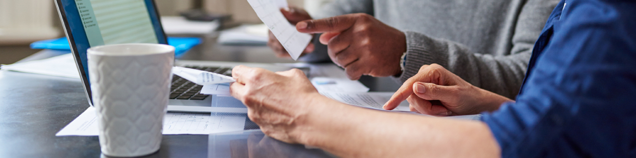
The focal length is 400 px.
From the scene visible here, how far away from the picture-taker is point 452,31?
1250 millimetres

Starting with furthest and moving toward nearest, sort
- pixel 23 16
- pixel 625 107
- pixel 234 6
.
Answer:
1. pixel 234 6
2. pixel 23 16
3. pixel 625 107

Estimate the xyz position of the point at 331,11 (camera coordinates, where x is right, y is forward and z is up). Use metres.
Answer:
(0.05, 1.46, 0.24)

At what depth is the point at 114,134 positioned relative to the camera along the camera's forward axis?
1.24 ft

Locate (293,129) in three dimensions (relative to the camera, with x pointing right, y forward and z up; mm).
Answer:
(-25, 416, -53)

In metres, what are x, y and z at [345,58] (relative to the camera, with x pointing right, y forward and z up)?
(0.06, 0.84, 0.04)

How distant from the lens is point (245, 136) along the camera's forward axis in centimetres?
47

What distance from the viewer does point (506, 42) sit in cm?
112

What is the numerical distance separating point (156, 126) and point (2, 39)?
2.06 meters

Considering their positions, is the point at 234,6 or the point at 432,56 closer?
the point at 432,56

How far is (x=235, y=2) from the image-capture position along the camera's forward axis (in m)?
3.38

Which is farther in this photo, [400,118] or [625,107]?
[400,118]

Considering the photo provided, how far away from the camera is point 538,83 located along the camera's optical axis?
12.2 inches

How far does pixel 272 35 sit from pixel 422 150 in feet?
2.80

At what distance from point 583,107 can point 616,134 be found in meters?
0.04

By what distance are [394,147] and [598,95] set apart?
149 millimetres

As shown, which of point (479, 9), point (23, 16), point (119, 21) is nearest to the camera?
point (119, 21)

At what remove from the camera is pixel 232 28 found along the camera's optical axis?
1.95 m

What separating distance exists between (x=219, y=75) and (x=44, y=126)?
0.24 meters

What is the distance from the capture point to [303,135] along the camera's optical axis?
40 centimetres

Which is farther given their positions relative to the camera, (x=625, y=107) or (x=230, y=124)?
(x=230, y=124)

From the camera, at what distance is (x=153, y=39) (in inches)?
35.4

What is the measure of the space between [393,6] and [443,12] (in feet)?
0.68
